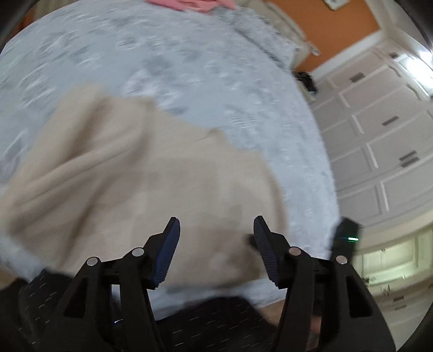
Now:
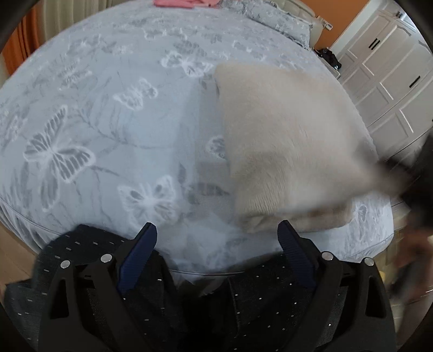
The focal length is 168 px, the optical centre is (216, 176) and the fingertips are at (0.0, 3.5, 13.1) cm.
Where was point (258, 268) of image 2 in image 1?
[193, 312]
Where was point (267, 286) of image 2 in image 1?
[203, 322]
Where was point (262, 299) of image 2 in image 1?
[198, 334]
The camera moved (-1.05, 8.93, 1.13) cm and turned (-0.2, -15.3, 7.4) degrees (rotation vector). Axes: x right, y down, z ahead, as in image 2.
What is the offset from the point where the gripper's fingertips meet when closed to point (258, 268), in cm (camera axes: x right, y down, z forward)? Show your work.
In image 1: (193, 312)
Lens distortion: too large to triangulate
Estimated depth ≈ 17.0 cm
Right of the camera ≈ 4.9 cm
Down from the camera ≈ 10.7 cm
From the fingertips = (right, down, depth) − fingertips = (4.9, 10.7, 17.0) − (0.0, 3.5, 13.1) = (4.9, 7.2, 3.9) cm
If I closed now, would that point be between the fingertips? no
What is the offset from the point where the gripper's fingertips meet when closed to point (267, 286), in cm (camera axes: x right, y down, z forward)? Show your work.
In image 1: (203, 322)
Lens distortion: too large to triangulate
Estimated depth ≈ 14.7 cm
Right of the camera ≈ 5.5 cm
Down from the camera ≈ 11.8 cm
From the fingertips = (right, down, depth) − fingertips = (5.5, 11.8, 14.7) − (0.0, 3.5, 13.1) = (5.5, 8.3, 1.6) cm
If I closed now, would that point be between the fingertips? no
